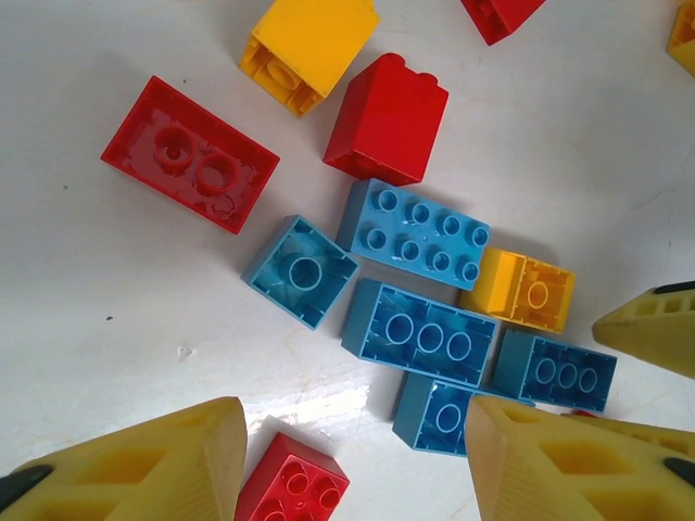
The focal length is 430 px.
**Question:** If a point cloud filter discards everything nearer than a cutoff distance, which of the red lego @ (169,143) or the blue brick @ (539,369) could survive while the other is cut?
**Answer:** the blue brick

**Question:** Which of the blue brick @ (539,369) or the red lego @ (169,143) would a wiper moving upward from the image's bottom border reach sooner?
**Answer:** the blue brick

**Question:** Which way should the gripper drift, right or left, to bump into the blue brick @ (539,369)?
**Answer:** right

**Question:** In a Ken Burns effect going from the red lego @ (169,143) to the blue brick @ (539,369), does the view drift left or right?
**Answer:** right

**Question:** If someone who confuses left with right were asked to point at the object on the right here, which would they point at, the blue lego @ (392,227) or the red lego @ (169,143)?
**Answer:** the red lego

